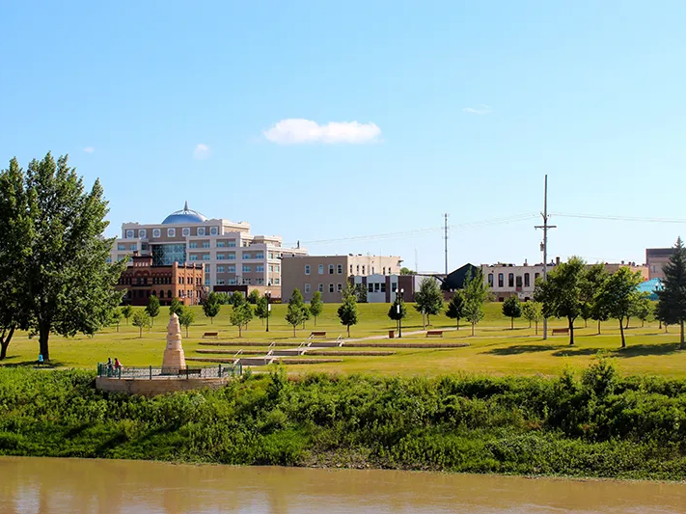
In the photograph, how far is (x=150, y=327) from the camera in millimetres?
75842

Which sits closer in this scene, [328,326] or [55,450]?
[55,450]

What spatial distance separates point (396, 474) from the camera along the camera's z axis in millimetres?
26274

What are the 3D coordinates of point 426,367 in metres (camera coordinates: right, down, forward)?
(3.55, 4.70, 36.79)

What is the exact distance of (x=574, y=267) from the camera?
51.4 meters

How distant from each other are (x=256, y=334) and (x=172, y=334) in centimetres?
2908

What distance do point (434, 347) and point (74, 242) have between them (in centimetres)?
2038

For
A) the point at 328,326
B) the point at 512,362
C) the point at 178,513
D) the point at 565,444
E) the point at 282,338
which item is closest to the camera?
the point at 178,513

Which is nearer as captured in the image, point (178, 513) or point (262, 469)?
point (178, 513)

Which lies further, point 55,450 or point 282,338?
point 282,338

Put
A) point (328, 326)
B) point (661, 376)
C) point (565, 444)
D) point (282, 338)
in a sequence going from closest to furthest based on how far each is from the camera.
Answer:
point (565, 444) < point (661, 376) < point (282, 338) < point (328, 326)

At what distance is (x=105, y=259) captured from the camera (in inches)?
1781

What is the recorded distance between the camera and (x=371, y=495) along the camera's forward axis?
24.1 metres

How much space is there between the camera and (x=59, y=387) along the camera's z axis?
1357 inches

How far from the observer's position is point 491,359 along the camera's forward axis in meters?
40.6

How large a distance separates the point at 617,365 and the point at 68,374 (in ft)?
74.0

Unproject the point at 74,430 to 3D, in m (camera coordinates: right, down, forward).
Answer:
(-9.50, 6.15, 31.00)

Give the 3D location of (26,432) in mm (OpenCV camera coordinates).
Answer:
(-11304, 6275, 31295)

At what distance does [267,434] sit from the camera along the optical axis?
1149 inches

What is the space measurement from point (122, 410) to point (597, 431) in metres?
16.7

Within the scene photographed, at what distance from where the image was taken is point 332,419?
29369 mm

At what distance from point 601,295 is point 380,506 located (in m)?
28.4

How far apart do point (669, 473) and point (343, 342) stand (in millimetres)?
28618
